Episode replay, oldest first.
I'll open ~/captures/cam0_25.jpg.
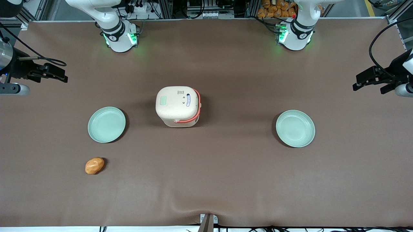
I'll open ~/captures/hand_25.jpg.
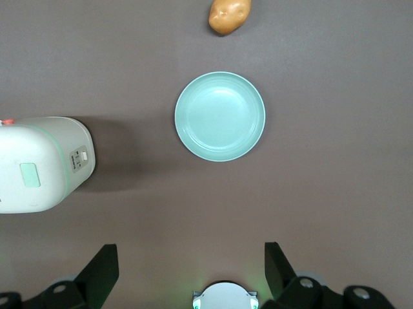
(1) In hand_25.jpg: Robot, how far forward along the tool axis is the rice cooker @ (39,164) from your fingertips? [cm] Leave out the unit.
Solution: 26.4
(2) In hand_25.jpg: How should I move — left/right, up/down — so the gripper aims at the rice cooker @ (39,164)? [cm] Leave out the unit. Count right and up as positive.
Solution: [-28.1, +0.3]
